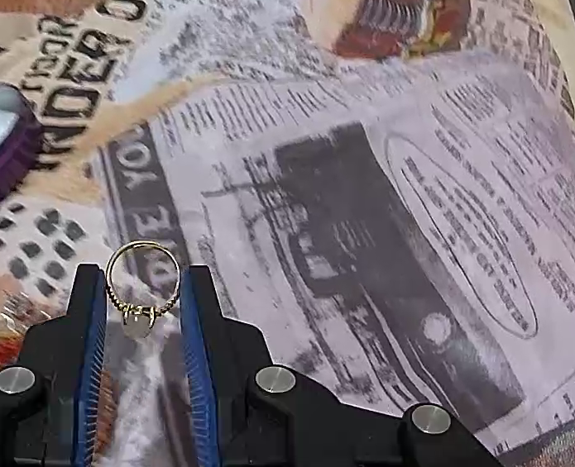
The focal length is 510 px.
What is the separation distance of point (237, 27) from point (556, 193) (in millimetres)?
253

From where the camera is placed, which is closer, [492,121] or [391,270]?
[391,270]

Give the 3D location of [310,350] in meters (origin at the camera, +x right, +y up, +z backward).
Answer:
(0.011, -0.047, -0.203)

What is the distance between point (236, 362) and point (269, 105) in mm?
209

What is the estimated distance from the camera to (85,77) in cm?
32.4

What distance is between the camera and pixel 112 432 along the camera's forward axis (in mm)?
161

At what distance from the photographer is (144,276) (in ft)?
0.688

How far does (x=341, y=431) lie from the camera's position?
0.077 metres

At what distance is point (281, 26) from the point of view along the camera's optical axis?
14.82 inches

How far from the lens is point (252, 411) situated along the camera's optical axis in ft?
0.271

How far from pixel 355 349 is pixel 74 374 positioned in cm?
14.4

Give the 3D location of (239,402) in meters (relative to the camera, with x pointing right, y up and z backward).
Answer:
(-0.007, -0.028, -0.083)

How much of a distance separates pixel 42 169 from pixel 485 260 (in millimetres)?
255

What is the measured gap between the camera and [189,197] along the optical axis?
235mm

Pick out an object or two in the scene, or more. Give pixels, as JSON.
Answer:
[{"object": "thin gold ring", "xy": [141, 272]}]

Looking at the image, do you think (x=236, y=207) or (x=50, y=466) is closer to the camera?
(x=50, y=466)

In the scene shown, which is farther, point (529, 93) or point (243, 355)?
point (529, 93)

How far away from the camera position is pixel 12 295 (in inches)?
7.69
